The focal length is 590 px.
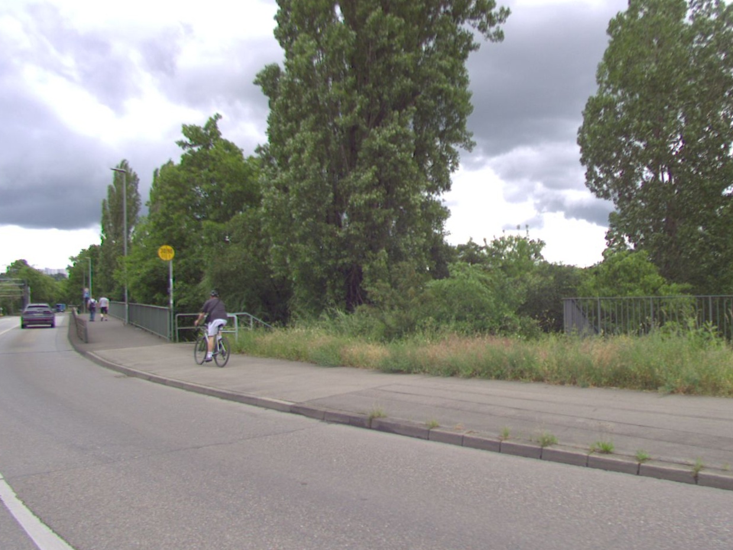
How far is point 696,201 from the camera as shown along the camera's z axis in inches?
1109

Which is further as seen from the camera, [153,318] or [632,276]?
[153,318]

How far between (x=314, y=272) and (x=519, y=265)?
18.6 metres

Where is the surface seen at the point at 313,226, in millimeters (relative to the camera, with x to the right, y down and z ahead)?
(-1577, -1401, 18130)

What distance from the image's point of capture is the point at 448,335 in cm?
1286

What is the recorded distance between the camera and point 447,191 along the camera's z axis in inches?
983

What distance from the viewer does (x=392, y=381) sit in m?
10.5

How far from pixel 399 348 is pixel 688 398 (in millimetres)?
5832

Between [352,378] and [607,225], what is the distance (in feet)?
102

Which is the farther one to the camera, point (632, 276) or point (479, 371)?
point (632, 276)

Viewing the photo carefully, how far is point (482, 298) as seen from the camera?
46.2 ft

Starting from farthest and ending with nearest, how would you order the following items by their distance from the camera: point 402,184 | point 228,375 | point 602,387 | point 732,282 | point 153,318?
point 732,282 → point 153,318 → point 402,184 → point 228,375 → point 602,387

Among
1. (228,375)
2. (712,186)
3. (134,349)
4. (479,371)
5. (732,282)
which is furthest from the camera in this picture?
(732,282)

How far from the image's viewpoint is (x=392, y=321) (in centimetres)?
1541

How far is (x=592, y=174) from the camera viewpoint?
33.4 m

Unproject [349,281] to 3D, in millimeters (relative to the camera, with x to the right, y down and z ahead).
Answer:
(-504, 222, 18821)

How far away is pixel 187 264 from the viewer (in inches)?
1218

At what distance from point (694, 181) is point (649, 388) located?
2330cm

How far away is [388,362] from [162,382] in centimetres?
475

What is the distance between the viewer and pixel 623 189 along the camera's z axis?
32498mm

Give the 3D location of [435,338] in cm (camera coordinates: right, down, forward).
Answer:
(156, 139, 1312)

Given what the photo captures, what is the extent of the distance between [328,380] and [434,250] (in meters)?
15.3

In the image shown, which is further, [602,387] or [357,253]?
[357,253]
